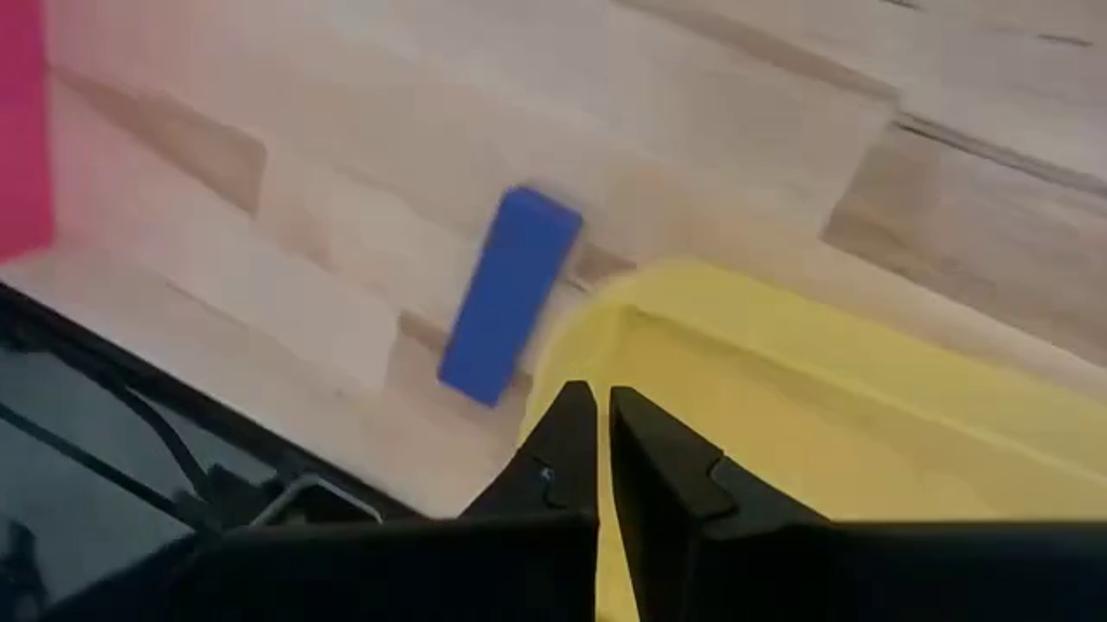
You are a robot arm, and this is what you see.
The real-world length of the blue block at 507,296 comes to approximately 7.7 centimeters.
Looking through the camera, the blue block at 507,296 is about 19.0 centimeters away.
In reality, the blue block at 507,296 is 2.6 centimeters wide.
